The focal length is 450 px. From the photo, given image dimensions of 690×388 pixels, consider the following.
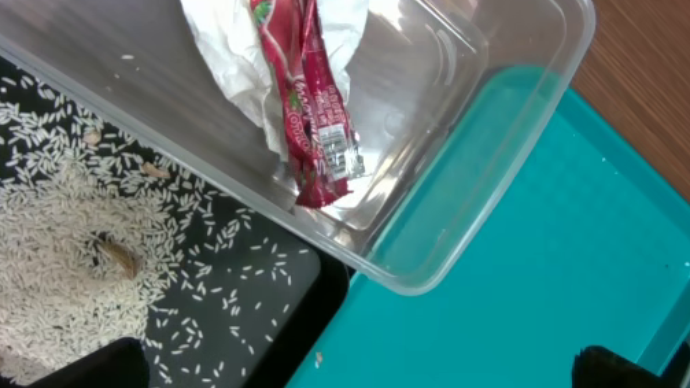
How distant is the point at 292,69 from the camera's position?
0.818ft

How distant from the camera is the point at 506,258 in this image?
350 mm

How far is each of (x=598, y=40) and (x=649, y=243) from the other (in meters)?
0.18

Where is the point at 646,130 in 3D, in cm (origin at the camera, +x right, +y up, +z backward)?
(26.4, 5.5, -37.7)

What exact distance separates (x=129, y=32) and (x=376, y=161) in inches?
6.76

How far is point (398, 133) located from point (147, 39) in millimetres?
169

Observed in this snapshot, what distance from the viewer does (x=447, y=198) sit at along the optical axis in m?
0.29

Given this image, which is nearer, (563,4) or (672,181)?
(563,4)

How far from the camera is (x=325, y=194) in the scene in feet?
0.78

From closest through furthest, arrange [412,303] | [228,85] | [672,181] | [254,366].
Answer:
[228,85]
[254,366]
[412,303]
[672,181]

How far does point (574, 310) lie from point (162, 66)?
1.208 feet

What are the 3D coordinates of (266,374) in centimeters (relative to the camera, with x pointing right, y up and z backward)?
(-5.5, -12.8, -31.3)

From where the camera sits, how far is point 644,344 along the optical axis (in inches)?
15.56

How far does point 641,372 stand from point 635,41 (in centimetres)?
38.4

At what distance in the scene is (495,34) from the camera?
1.009 feet

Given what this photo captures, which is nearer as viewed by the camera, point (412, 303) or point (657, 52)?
point (412, 303)

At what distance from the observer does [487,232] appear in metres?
0.34

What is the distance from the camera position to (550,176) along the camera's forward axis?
13.90 inches

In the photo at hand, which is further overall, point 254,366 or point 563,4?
point 254,366

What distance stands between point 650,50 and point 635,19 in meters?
0.03

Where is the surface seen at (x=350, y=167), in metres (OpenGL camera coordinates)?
(0.004, 0.016, -0.279)

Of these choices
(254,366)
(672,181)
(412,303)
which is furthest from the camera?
(672,181)

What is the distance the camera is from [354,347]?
0.33m
